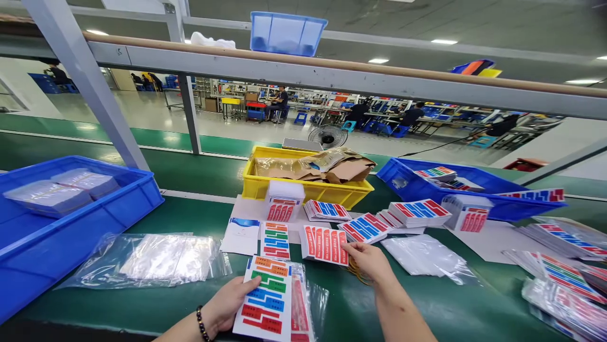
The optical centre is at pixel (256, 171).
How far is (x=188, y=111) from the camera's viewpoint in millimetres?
756

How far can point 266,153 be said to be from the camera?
769 millimetres

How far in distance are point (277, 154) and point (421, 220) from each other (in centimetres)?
62.9

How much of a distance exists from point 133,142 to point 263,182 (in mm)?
437

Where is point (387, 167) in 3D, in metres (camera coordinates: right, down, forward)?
(0.777, -0.030, 0.891)

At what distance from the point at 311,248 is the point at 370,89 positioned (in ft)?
1.668

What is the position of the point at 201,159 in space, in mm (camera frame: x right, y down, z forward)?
(-335, -96, 912)

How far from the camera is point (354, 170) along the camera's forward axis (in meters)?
0.521

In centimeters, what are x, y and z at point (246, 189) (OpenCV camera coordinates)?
(-4.0, 9.2, 58.6)

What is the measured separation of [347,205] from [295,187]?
1.021 feet

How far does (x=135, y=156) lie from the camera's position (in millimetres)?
461

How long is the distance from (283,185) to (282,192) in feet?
0.128

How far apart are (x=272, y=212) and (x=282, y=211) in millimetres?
33

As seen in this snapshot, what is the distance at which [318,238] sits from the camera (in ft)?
1.349

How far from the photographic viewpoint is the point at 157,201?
0.531 m

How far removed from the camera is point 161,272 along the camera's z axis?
1.173 feet

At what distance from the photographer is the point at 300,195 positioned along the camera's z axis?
476mm

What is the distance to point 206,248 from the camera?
16.24 inches
